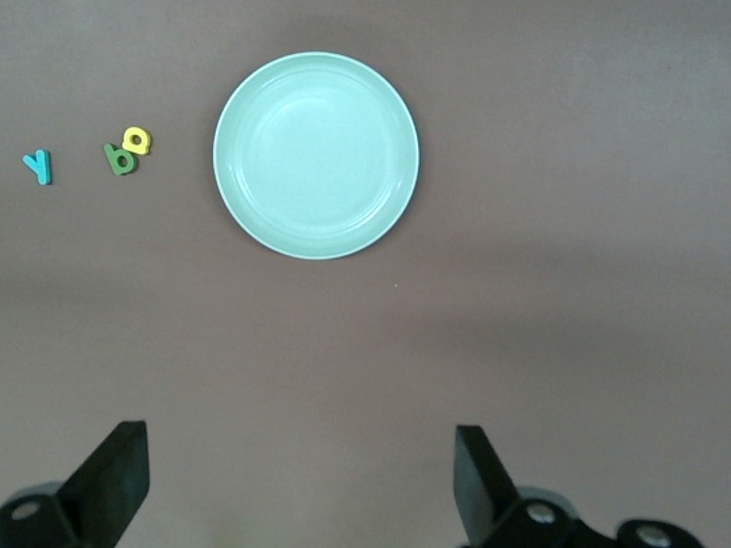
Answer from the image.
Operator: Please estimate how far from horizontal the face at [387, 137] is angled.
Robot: 15°
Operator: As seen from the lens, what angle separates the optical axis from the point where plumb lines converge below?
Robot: 16°
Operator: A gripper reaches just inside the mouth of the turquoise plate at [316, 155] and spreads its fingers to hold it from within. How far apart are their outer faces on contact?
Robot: 187 millimetres
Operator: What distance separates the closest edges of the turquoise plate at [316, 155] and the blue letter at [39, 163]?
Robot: 175 millimetres
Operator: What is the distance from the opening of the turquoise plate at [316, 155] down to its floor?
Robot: 15 millimetres
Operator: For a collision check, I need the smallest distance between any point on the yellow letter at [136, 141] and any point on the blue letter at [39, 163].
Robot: 78 millimetres
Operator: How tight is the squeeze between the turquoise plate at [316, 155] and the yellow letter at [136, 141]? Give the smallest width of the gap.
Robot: 69 millimetres
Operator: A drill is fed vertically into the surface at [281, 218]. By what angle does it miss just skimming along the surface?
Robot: 82°
